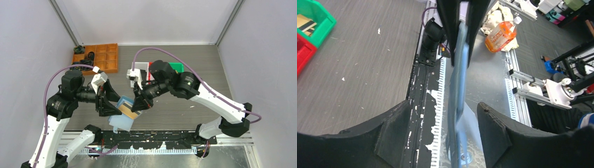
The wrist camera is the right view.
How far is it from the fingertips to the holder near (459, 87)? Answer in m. 0.046
